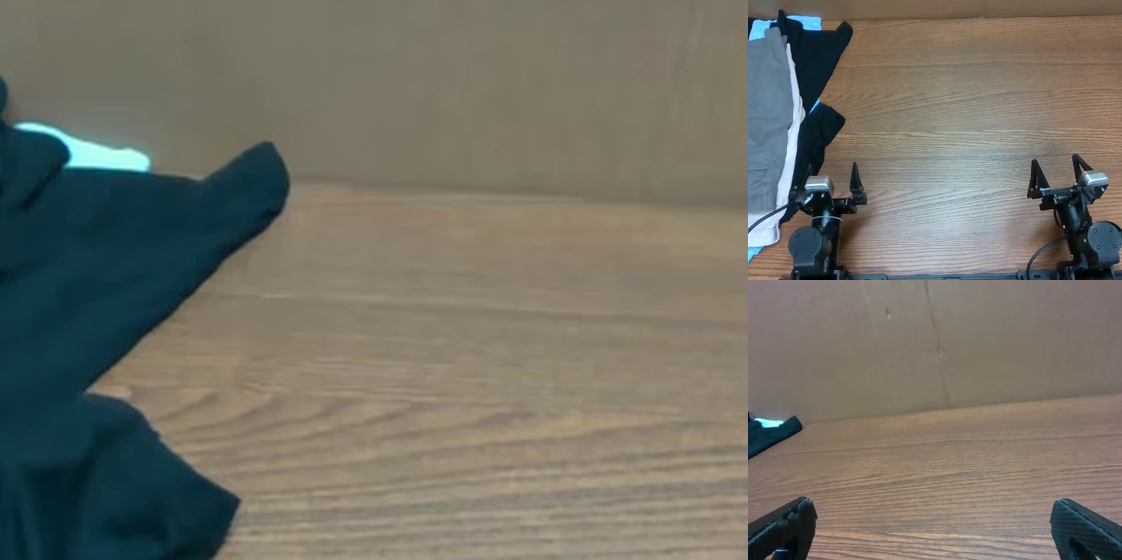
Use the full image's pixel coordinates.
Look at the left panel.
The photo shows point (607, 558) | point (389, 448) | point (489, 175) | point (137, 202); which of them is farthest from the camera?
point (489, 175)

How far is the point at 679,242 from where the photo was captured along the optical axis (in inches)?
22.93

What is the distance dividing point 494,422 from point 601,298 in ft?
0.47

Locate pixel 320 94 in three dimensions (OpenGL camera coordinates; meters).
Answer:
(-0.037, 0.126, -0.595)

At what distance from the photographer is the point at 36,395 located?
1.212 ft

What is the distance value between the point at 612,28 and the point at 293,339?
1.024ft

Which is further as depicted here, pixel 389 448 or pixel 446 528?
pixel 389 448

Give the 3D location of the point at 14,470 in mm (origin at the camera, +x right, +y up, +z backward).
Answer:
(-123, -65, -290)

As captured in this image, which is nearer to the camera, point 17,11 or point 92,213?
point 92,213

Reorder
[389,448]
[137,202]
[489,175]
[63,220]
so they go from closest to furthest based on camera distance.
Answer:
[389,448]
[63,220]
[137,202]
[489,175]

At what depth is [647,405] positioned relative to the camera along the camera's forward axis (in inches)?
16.50

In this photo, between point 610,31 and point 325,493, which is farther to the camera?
point 610,31

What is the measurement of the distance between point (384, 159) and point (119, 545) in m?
0.38

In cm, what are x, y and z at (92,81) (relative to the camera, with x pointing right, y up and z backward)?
(-19.1, 13.4, -58.2)

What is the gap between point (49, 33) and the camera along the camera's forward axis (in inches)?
22.20

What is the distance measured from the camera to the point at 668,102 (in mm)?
612

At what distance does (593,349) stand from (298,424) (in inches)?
6.63

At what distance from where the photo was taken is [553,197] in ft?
2.08

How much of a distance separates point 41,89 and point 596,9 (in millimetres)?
373

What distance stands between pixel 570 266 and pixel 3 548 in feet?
1.22

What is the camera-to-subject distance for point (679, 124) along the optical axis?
0.62 m

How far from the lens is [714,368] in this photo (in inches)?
17.92

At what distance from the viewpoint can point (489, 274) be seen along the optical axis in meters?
0.52
